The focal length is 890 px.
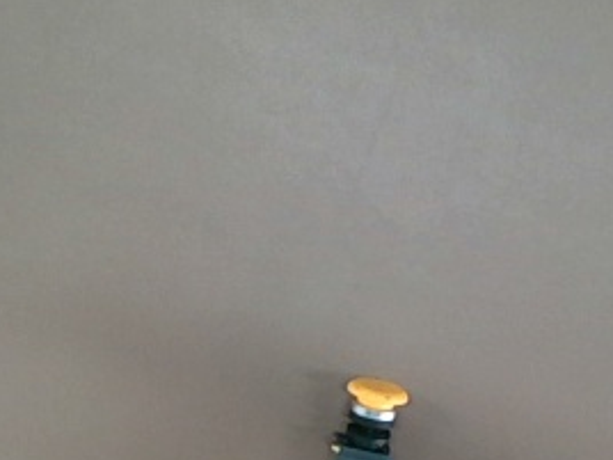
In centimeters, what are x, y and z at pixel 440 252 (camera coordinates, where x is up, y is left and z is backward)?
(-1.6, -8.5, -56.6)

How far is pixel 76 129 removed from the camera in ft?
1.913

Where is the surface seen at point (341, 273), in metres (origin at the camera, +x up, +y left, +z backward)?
(-0.029, -0.023, -0.571)

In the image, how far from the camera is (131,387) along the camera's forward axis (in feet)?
1.912

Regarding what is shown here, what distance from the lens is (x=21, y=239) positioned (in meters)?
0.587

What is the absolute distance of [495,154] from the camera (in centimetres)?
56.3

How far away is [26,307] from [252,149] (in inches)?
7.19

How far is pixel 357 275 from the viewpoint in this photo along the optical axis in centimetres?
57.1

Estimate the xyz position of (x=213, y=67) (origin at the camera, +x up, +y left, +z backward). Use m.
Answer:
(0.100, 0.058, -0.576)

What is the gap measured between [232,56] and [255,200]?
9.0 centimetres

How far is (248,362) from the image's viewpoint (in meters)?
0.577

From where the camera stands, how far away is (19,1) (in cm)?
58.5

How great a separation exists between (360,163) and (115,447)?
0.248 m

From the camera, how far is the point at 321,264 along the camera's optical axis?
1.878 ft

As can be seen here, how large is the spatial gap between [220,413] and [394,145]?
0.207 metres

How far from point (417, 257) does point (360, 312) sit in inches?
2.00

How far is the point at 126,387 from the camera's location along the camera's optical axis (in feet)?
1.913
